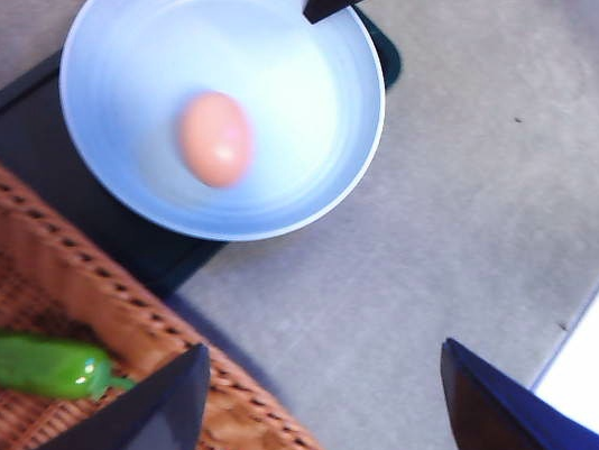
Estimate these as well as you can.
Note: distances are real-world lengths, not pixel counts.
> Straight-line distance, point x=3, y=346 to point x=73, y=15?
0.224 m
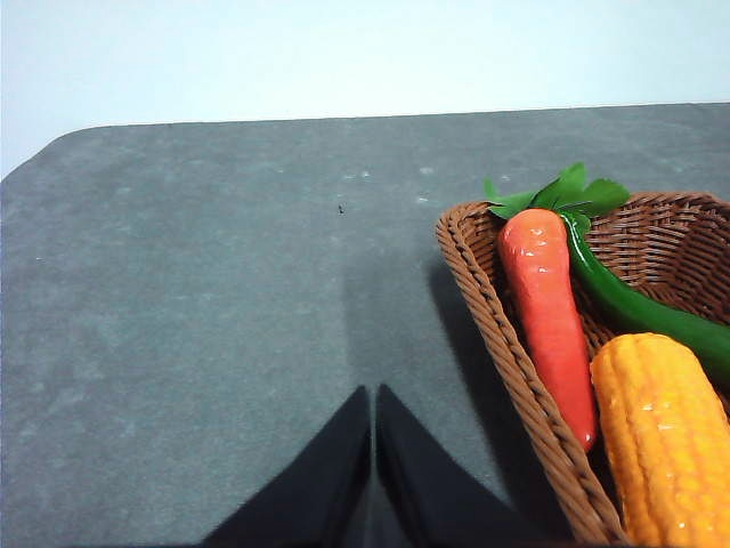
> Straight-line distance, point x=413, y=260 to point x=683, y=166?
0.356 m
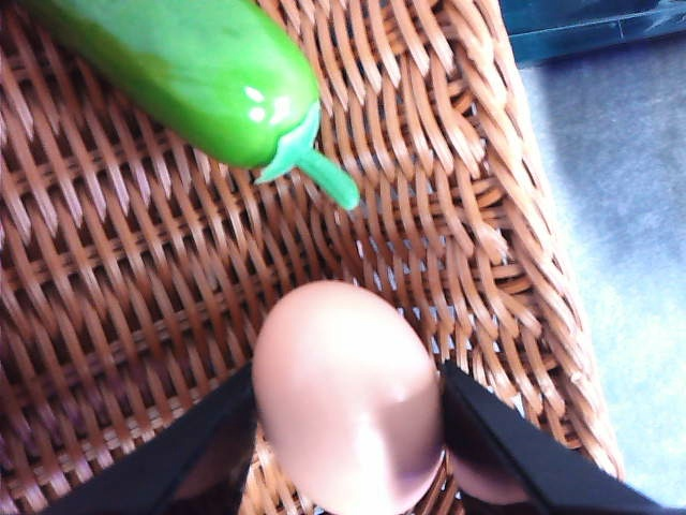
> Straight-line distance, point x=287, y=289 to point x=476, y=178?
0.061 m
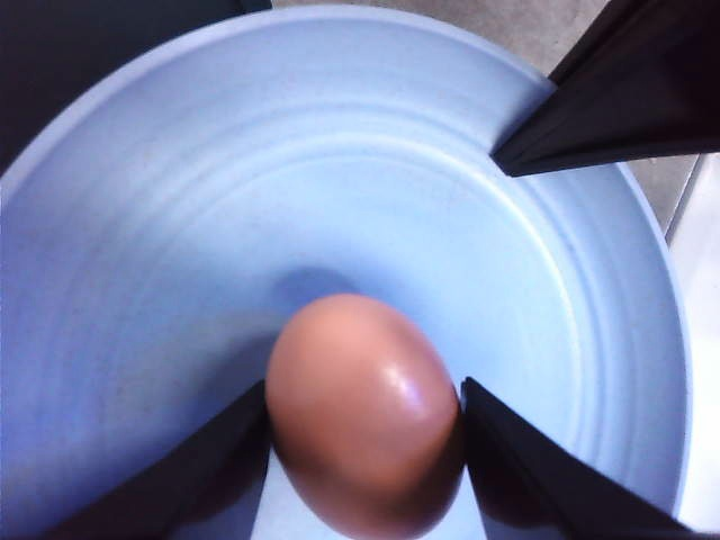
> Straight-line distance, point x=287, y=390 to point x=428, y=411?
0.029 m
